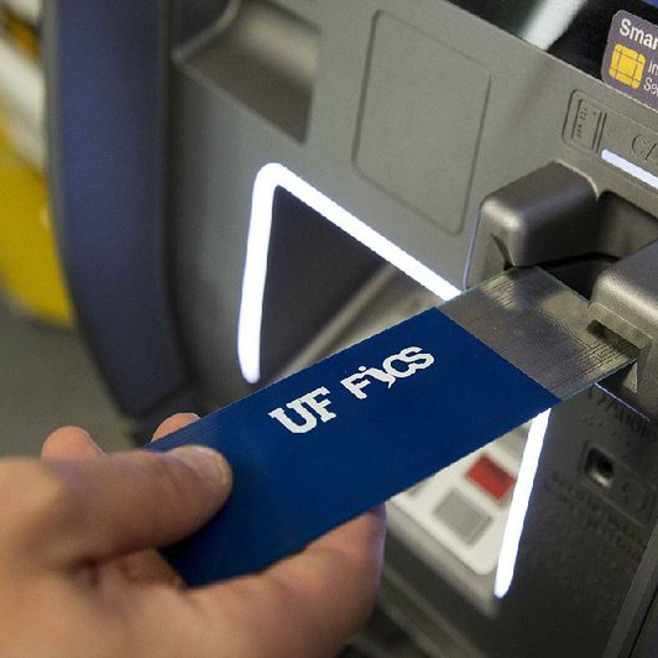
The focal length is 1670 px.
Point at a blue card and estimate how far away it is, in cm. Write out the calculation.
Position in the image: (356, 435)
Endpoints: (163, 551), (583, 302)
Apparent size = √((583 − 163)² + (551 − 302)²) = 488 px
Actual size ≈ 12.5 cm
Distance from the camera = focal length × actual size ÷ apparent size = 1670 × 12.5 ÷ 488 = 42.8 cm
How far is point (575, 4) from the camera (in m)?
0.484
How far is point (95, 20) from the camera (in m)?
0.636
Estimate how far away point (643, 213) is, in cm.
49.1
